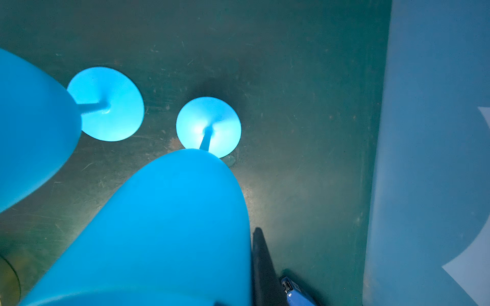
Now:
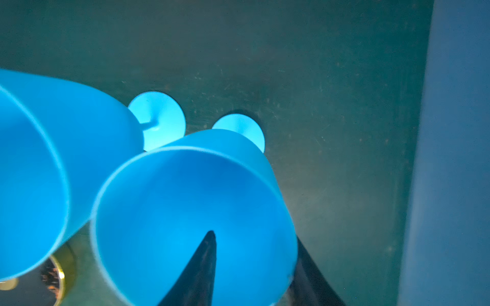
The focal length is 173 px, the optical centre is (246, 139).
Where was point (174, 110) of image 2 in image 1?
[128, 89]
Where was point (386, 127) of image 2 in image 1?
[353, 103]
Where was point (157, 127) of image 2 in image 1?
[108, 109]
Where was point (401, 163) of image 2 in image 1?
[366, 138]
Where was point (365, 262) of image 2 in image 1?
[336, 234]
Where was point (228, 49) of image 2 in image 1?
[188, 18]
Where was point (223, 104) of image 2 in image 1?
[187, 82]
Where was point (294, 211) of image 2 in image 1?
[269, 193]
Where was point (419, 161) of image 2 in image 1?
[382, 136]
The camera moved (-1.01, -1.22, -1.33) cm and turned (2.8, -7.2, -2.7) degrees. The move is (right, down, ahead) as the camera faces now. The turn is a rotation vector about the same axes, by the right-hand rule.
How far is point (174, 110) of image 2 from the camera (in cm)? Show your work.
Same point in image 1: (128, 89)
Lens distortion: small
Corrected for the turn = (128, 89) rotated by (-2.8, 7.2, 2.7) degrees = (161, 97)
Parallax in x = 161 - 174 = -13 px
Pixels from centre = 161 - 246 = -85 px
Depth = (focal length * move right - pixels from centre * move ahead) / parallax = (173 * (-1.01) - (-85) * (-1.33)) / (-13) = (-174.73 - 113.05) / (-13) = -287.78 / (-13) = 22.1 cm
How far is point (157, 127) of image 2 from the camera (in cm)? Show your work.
Same point in image 1: (108, 109)
Lens distortion: small
Corrected for the turn = (108, 109) rotated by (-2.8, 7.2, 2.7) degrees = (143, 114)
Parallax in x = 143 - 157 = -14 px
Pixels from centre = 143 - 246 = -103 px
Depth = (focal length * move right - pixels from centre * move ahead) / parallax = (173 * (-1.01) - (-103) * (-1.33)) / (-14) = (-174.73 - 136.99) / (-14) = -311.72 / (-14) = 22.3 cm
